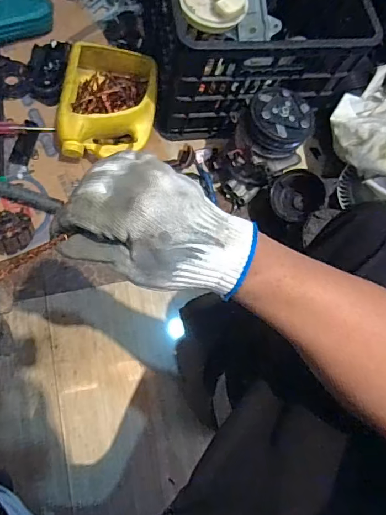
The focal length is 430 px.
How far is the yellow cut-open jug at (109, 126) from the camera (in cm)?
84.0
